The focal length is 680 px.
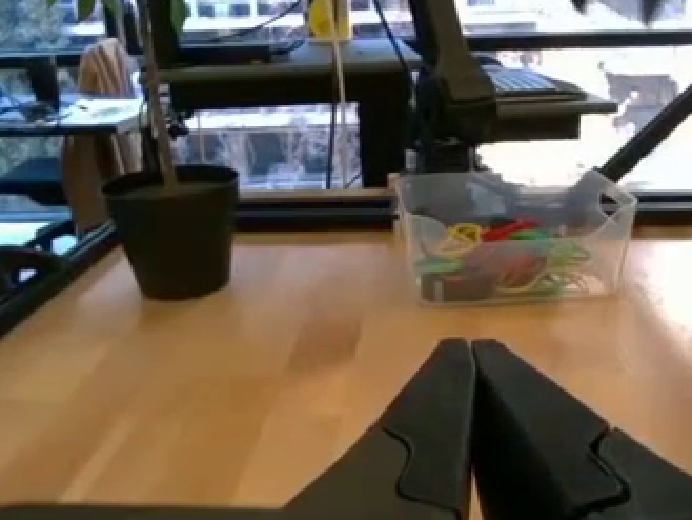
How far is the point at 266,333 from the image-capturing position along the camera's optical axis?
551 millimetres

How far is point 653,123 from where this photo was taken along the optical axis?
68.9cm

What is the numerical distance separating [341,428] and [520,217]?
0.341 metres

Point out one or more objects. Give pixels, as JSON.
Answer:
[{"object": "clear bin", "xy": [516, 236]}]

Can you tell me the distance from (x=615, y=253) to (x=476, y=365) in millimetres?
512

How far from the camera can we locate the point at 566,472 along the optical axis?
0.065 metres

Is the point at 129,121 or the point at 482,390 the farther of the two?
the point at 129,121

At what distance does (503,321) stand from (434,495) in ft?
1.635

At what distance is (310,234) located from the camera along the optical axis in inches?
30.45

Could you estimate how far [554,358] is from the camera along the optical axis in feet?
1.573

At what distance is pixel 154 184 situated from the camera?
2.134ft

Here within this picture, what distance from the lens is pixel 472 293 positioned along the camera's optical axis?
0.566 metres

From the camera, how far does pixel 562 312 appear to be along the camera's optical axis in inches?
21.57

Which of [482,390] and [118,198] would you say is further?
[118,198]

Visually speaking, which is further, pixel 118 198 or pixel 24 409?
pixel 118 198

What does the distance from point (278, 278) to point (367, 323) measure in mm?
133

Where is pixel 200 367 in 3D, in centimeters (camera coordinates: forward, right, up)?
(50.6, -10.4, -7.8)

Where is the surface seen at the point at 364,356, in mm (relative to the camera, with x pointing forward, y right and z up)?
(503, 15, -71)
